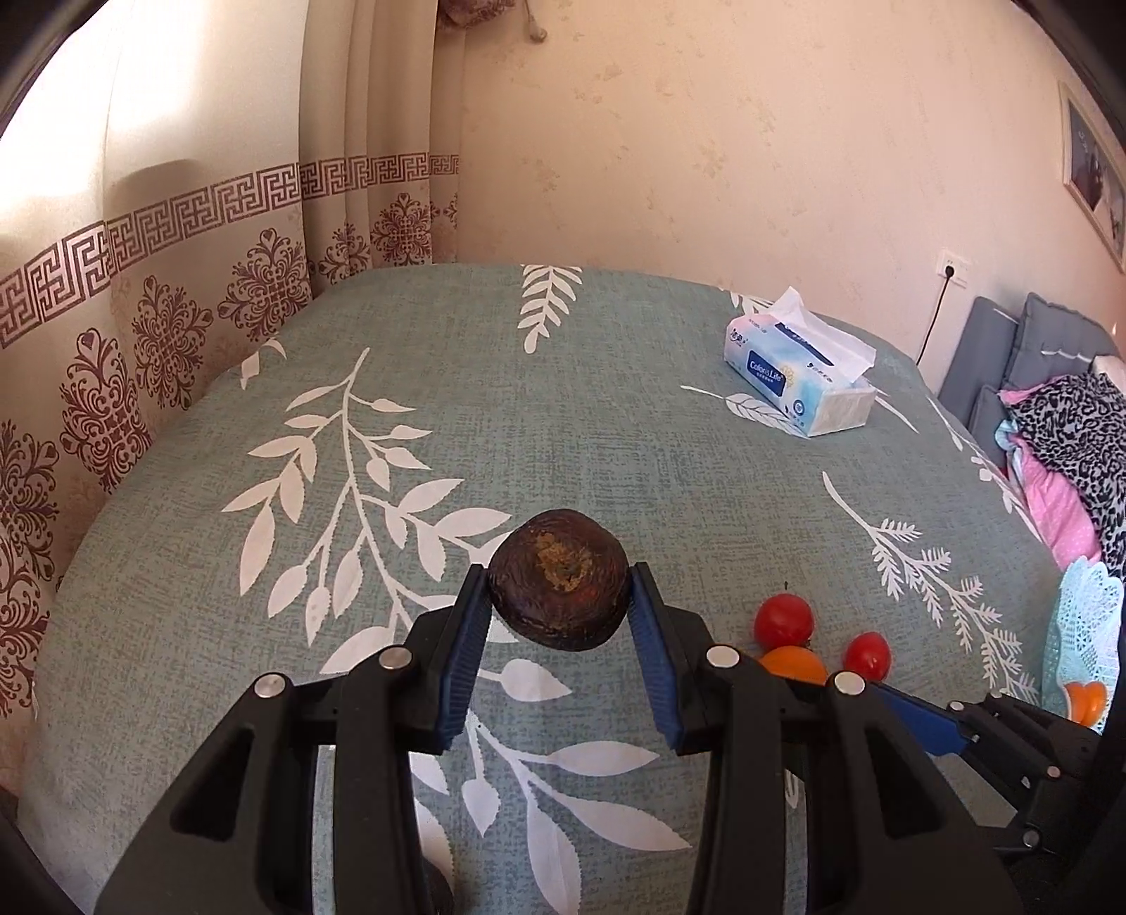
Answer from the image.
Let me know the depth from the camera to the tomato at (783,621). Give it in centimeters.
Around 16.3 cm.

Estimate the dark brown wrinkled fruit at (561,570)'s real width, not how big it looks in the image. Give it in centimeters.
My estimate is 3.8 cm.

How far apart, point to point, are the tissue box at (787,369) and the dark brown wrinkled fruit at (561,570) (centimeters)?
It comes to 28.2 cm.

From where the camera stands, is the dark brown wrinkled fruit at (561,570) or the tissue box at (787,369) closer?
The dark brown wrinkled fruit.

